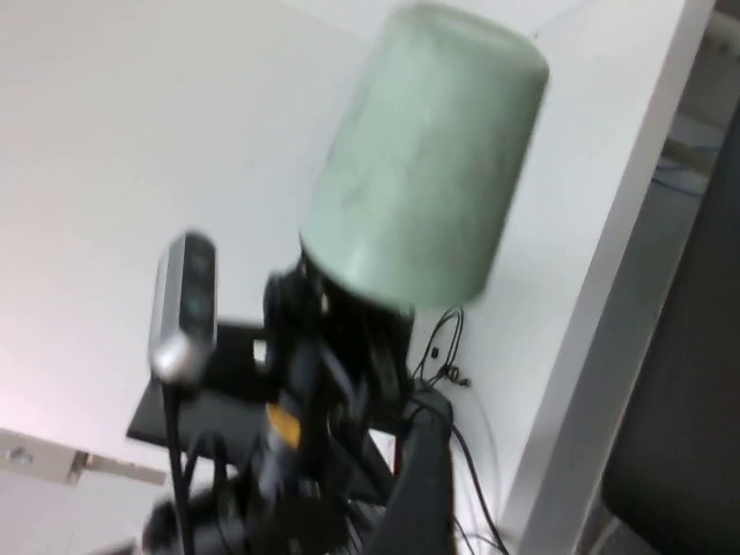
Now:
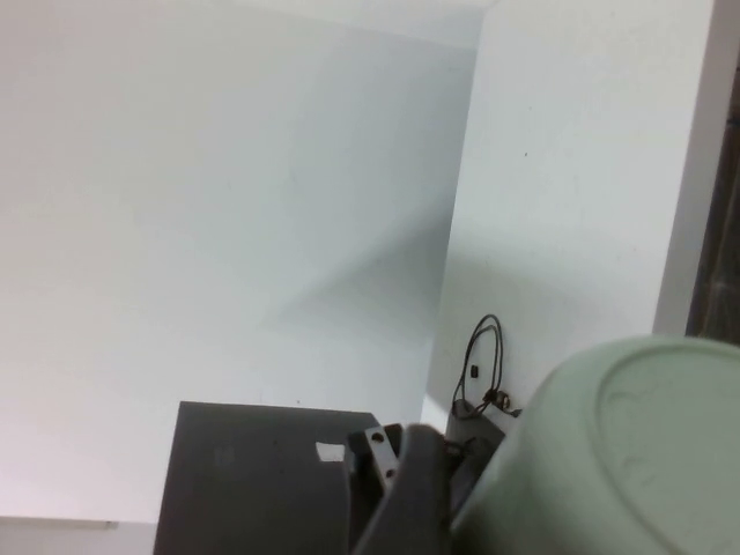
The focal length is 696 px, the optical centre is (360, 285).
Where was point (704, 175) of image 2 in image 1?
[637, 186]
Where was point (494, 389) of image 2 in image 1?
[448, 364]
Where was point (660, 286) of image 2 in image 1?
[589, 269]
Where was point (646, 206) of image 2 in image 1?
[590, 208]
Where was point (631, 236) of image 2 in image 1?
[575, 232]
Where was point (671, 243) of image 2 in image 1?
[602, 236]
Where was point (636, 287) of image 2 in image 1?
[571, 271]
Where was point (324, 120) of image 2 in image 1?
[346, 123]
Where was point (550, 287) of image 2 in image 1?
[508, 276]
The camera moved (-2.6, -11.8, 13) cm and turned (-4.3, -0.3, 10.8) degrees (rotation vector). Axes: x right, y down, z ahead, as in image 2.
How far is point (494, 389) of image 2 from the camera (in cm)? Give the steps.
Match in image 1: (448, 364)
Lens distortion: small
With the camera's turn undone = (448, 364) rotated by (4.3, 0.3, -10.8) degrees = (460, 294)
Parallax in y = 294 - 389 = -95 px
Pixels from centre = 294 - 285 = 9 px
Depth = (focal length * move down - pixels from centre * move ahead) / parallax = (696 * (-11.8) - 9 * 13) / (-95) = (-8212.8 - 117) / (-95) = -8329.8 / (-95) = 87.7 cm
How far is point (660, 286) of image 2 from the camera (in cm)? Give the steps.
Match in image 1: (589, 269)
Lens distortion: small
With the camera's turn undone = (589, 269) rotated by (4.3, 0.3, -10.8) degrees = (583, 173)
Parallax in y = 173 - 286 = -113 px
Pixels from centre = 173 - 285 = -112 px
Depth = (focal length * move down - pixels from centre * move ahead) / parallax = (696 * (-11.8) - (-112) * 13) / (-113) = (-8212.8 - (-1456)) / (-113) = -6756.8 / (-113) = 59.8 cm
